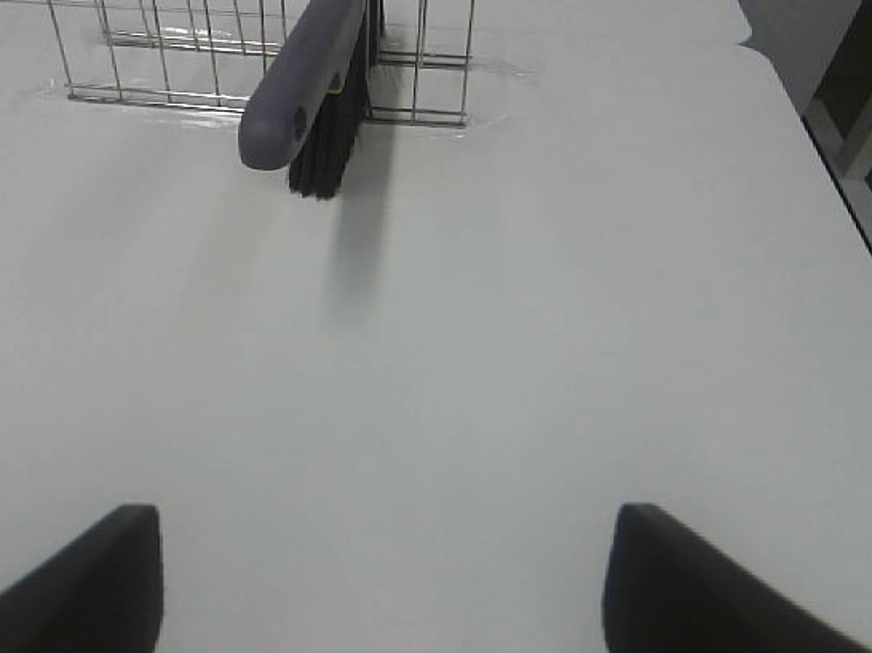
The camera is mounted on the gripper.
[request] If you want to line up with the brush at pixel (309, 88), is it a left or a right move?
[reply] left
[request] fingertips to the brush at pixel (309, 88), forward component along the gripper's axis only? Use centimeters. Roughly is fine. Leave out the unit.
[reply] 31
